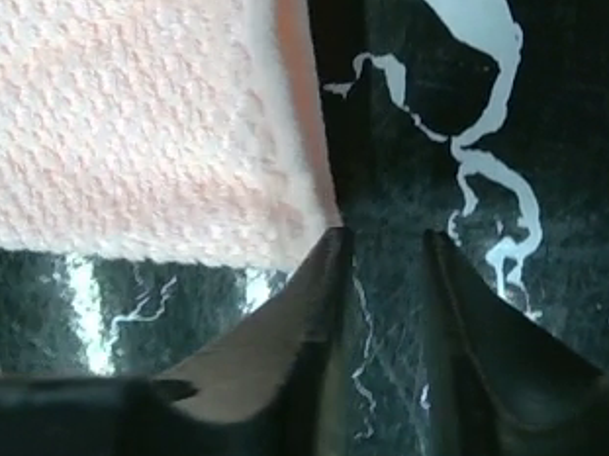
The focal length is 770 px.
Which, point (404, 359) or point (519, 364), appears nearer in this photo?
point (519, 364)

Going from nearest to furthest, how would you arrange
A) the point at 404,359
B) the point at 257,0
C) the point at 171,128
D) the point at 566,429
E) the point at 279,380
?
the point at 566,429, the point at 279,380, the point at 257,0, the point at 171,128, the point at 404,359

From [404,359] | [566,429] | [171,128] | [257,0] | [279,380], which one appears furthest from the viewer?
[404,359]

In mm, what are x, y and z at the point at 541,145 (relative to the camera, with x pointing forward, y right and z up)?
(145, 46, 16)

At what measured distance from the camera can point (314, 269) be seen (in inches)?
4.89

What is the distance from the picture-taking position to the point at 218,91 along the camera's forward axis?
0.14m

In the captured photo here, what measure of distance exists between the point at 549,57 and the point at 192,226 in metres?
0.08

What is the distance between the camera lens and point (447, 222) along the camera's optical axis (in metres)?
0.16

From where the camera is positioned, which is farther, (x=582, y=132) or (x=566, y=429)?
(x=582, y=132)

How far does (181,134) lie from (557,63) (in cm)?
7.3

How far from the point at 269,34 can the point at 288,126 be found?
0.73 inches

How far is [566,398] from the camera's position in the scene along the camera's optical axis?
0.07 m

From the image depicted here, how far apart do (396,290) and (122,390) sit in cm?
13.6

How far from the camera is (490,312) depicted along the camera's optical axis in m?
0.10

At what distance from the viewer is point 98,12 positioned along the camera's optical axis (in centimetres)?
14.0

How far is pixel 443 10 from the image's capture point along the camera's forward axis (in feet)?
0.44

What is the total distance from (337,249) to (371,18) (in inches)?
1.70

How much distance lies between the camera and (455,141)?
0.15m

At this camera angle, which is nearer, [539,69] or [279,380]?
[279,380]

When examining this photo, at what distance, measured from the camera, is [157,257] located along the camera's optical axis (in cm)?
17.4

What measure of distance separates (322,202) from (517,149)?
0.04 metres

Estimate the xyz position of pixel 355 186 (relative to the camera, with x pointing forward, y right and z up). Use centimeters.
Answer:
(16.3, 1.1, 0.9)

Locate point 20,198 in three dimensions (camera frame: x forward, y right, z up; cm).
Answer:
(17.2, -6.0, 0.7)
